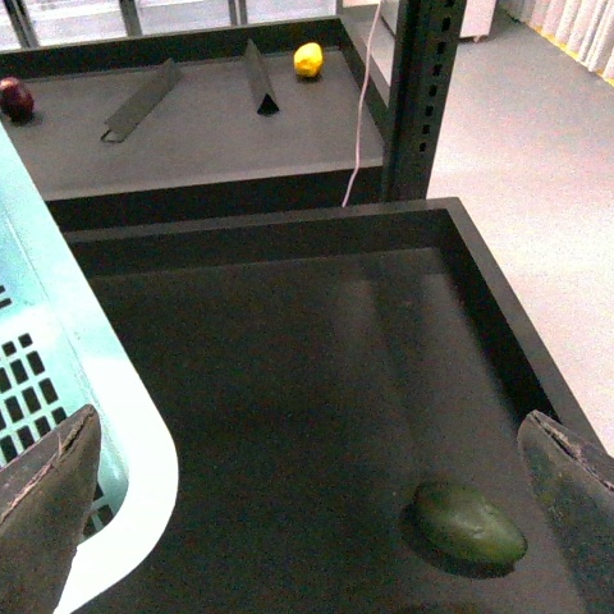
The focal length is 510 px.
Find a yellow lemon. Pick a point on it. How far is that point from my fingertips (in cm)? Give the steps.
Where the fingertips would meet: pixel (307, 427), depth ≈ 10.0 cm
Yellow lemon: pixel (307, 60), depth ≈ 119.3 cm
Ahead = object depth − fingertip depth = 119.3 − 10.0 = 109.3 cm
Right of the fingertips ≈ 8.6 cm
Down from the fingertips ≈ -61.7 cm
Total distance = √(ahead² + right² + down²) = √(109.3² + 8.6² + (-61.7)²) = 125.8 cm
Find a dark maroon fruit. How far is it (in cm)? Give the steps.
Position in the image: (14, 97)
Edge pixels: (3, 111), (26, 88)
Span in pixels = √((26 − 3)² + (111 − 88)²) = 33 px
Actual span ≈ 7.2 cm
Distance = focal length × actual span ÷ span in pixels = 510 × 7.2 ÷ 33 = 111.3 cm
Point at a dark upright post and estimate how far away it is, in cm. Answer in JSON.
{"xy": [420, 90], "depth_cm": 64.6}
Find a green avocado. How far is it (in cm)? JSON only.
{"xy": [468, 523], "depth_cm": 43.2}
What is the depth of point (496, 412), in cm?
56.1
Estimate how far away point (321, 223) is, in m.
0.73
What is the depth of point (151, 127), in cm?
109.2
